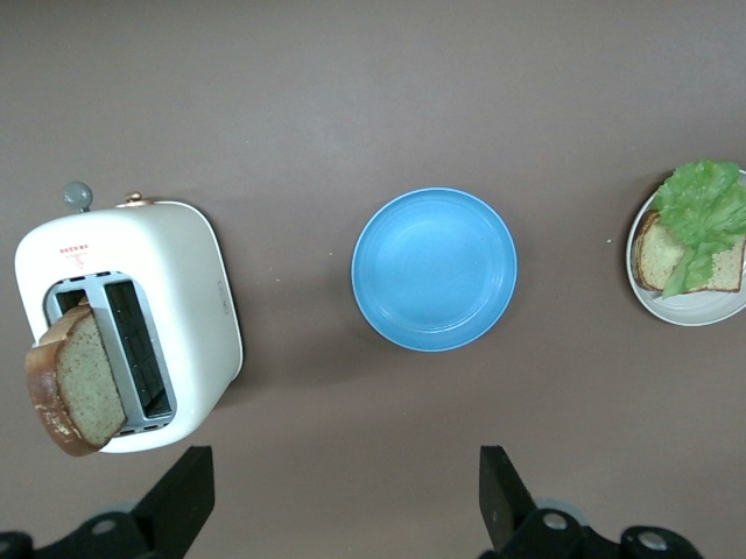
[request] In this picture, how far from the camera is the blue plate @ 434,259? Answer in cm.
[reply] I'd estimate 55.2 centimeters.
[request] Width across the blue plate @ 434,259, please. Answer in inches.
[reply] 7.8 inches wide.
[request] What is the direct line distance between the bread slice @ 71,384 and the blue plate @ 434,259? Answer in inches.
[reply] Somewhere around 15.1 inches.
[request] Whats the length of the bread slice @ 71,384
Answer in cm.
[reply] It measures roughly 10.4 centimeters.
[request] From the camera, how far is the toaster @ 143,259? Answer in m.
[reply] 0.382 meters from the camera.
